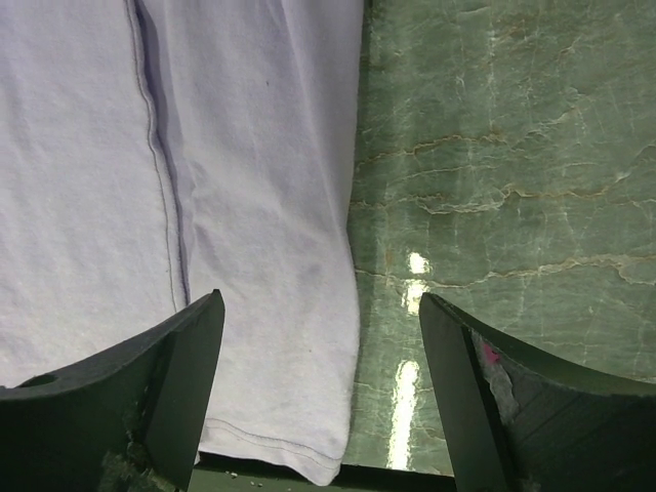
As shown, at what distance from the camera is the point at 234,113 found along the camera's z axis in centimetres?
17.6

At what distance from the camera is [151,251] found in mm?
212

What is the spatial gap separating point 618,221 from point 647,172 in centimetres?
2.3

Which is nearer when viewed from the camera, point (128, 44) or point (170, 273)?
point (128, 44)

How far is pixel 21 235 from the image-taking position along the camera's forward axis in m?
0.220

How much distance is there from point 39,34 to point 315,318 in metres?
0.182

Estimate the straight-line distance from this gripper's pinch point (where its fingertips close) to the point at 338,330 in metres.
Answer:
0.054

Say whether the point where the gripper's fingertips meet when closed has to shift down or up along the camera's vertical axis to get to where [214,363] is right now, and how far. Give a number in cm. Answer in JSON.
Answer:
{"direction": "down", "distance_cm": 1.9}

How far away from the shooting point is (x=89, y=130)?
0.186 meters

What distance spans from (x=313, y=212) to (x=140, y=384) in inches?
4.86

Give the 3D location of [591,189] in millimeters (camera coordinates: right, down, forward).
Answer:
(118, -26, 176)

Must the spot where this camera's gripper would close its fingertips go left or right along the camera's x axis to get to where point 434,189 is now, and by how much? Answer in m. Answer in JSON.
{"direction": "right", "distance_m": 0.052}

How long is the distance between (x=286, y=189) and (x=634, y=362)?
201mm

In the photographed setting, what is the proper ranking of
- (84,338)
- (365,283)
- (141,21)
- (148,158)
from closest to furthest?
(141,21) < (148,158) < (365,283) < (84,338)

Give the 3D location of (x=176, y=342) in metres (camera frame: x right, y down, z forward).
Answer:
(-0.038, 0.024, 0.102)

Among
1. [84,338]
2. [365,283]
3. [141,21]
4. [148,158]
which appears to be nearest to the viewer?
[141,21]

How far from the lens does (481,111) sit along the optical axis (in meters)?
0.169

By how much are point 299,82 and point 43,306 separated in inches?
8.01

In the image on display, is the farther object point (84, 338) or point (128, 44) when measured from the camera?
point (84, 338)

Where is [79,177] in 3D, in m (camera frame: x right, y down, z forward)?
(-0.122, -0.034, 0.197)

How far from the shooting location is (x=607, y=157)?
0.170 metres

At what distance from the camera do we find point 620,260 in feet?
0.614

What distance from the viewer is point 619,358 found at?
0.207 meters

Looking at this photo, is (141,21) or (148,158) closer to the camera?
(141,21)

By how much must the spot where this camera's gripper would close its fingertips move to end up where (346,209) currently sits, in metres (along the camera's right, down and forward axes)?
(0.012, -0.038, 0.038)

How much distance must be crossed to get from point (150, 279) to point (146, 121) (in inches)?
3.41

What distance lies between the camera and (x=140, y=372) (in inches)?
3.26
